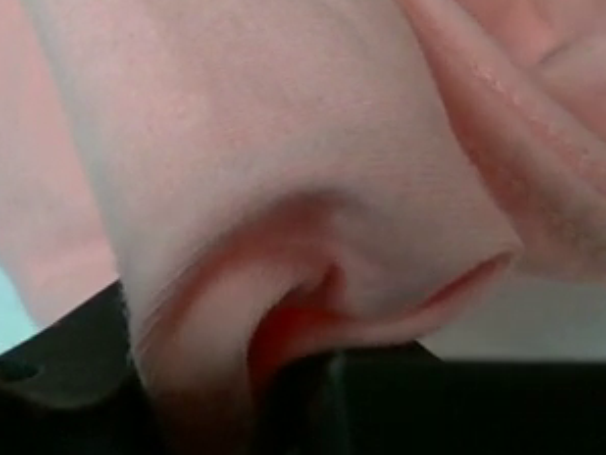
**I'd like the distance from the camera to the spot at pixel column 194, row 409.
[a] 2 in
[b] 3 in**
b

**I'd like the distance from the camera to the spot at pixel column 64, row 203.
[a] 10 in
[b] 7 in
[c] 15 in**
a

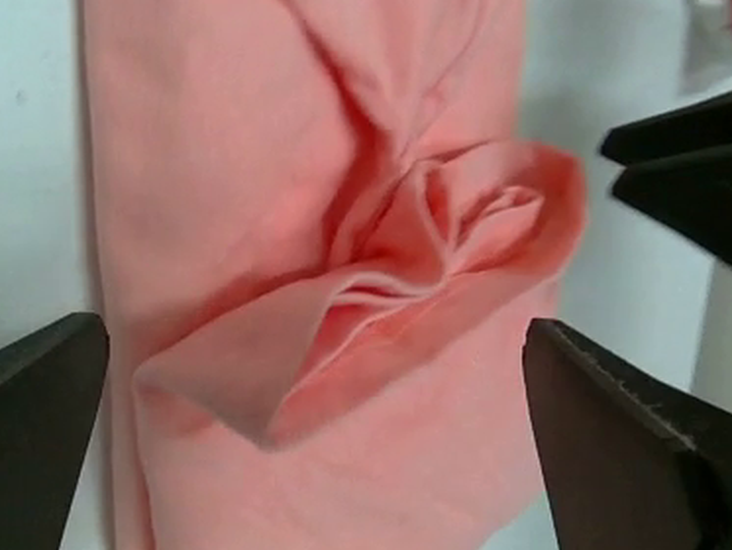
**I'd like the distance from the camera to the spot at pixel column 650, row 336.
[a] 24 in
[b] 69 in
[c] 41 in
[d] 117 in**
a

**I'd like the distance from the camera to the spot at pixel column 104, row 295.
[a] 5 in
[b] 13 in
[c] 8 in
[d] 22 in**
c

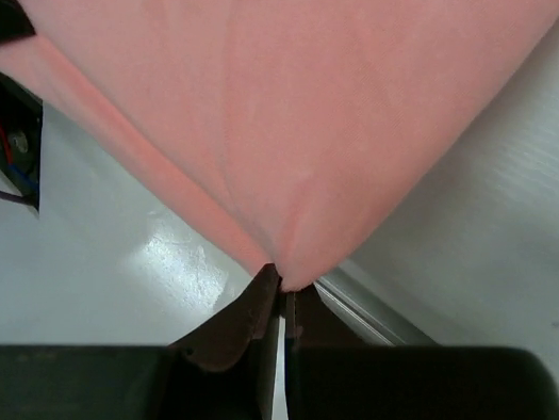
**I'd like the distance from the camera to the spot at pixel column 136, row 80.
[a] 3 in
[b] 5 in
[c] 8 in
[d] 2 in**
c

**I'd like the distance from the camera to the spot at pixel column 284, row 291.
[a] 5 in
[b] 12 in
[c] 3 in
[d] 8 in**
a

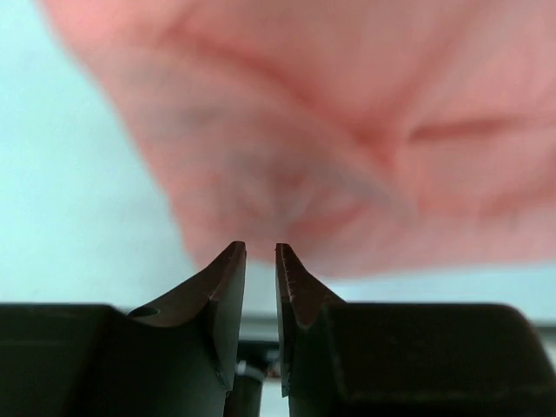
**I'd like the distance from the camera to the spot at pixel column 256, row 354.
[a] 12 in
[b] 7 in**
a

**I'd like the distance from the camera to the spot at pixel column 440, row 191.
[a] 3 in
[b] 2 in
[c] 1 in
[d] 7 in**
d

